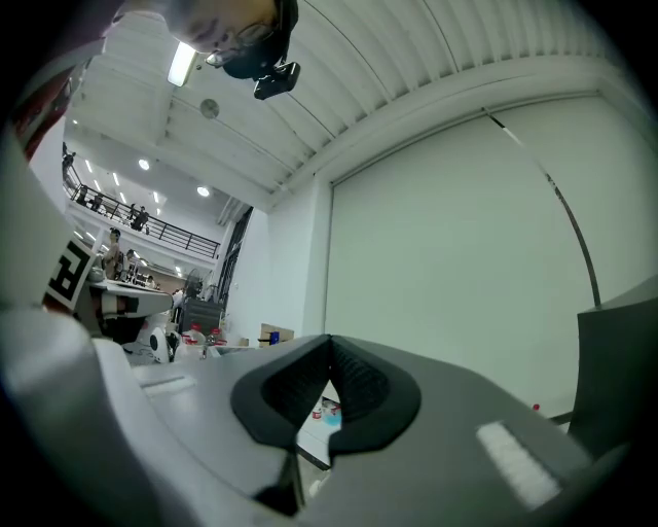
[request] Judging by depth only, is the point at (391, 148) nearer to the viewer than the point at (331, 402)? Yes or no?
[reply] No.
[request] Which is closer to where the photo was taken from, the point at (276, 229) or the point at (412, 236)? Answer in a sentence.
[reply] Weighing the point at (276, 229) against the point at (412, 236) for camera distance, the nearer is the point at (412, 236).
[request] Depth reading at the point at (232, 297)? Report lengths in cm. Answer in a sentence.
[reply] The range from the camera to the point at (232, 297) is 233 centimetres.
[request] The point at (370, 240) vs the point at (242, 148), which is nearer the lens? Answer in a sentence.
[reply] Comparing the point at (370, 240) with the point at (242, 148), the nearer to the camera is the point at (370, 240).
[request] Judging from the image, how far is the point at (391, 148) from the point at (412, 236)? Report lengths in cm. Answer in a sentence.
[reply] Measured point to point, the point at (391, 148) and the point at (412, 236) are 95 centimetres apart.
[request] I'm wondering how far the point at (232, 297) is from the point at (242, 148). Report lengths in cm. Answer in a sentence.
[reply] The real-world distance between the point at (242, 148) and the point at (232, 297) is approximately 223 centimetres.
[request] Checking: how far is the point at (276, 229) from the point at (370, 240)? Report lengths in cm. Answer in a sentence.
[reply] The straight-line distance between the point at (276, 229) and the point at (370, 240) is 128 centimetres.
